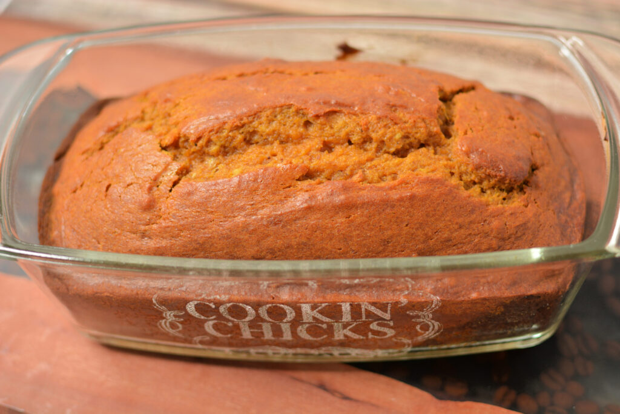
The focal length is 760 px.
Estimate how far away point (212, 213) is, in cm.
30.1
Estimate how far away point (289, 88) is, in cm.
32.4
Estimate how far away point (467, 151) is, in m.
0.311
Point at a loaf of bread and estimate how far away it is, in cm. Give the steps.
Pixel: (314, 168)
Endpoints: (50, 172), (574, 168)
Apparent span = √((574 - 50)² + (172 - 168)²) = 524 px
Real span ≈ 21.5 cm
Depth = focal length × real span / apparent span = 760 × 21.5 / 524 = 31.2 cm
